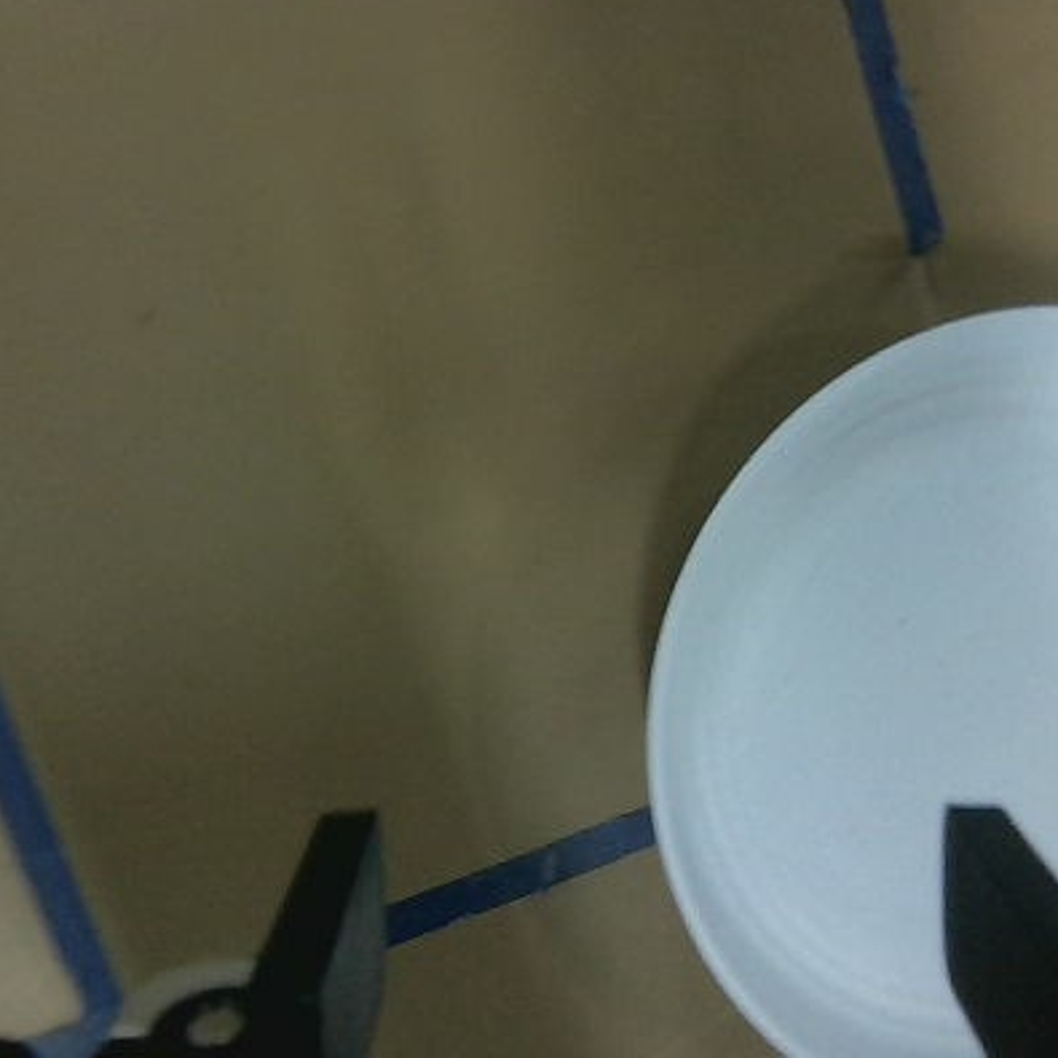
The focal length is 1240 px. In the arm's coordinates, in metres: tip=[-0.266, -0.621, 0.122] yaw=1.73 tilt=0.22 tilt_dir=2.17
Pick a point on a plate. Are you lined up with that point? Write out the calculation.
Plate: pixel (1053, 563)
Going straight down, the gripper lands at: (501, 654)
Error right in the image ≈ 0.140 m
Error up in the image ≈ 0.017 m
Image right, in the arm's axes = (cos(yaw), sin(yaw)) = (cos(1.73), sin(1.73)) = (-0.159, 0.987)
Image up, in the arm's axes = (-sin(yaw), cos(yaw)) = (-0.987, -0.159)
Move = error right × image right + error up × image up = 0.140 × (-0.159, 0.987) + 0.017 × (-0.987, -0.159) = (-0.039, 0.135) m
Target = tip + move = (-0.266, -0.621) + (-0.039, 0.135) = (-0.305, -0.486) m
Length of the move = √((-0.039)² + 0.135²) = 0.141 m
Lined up (within 0.02 m)? 0.141 ≥ 0.02, so no
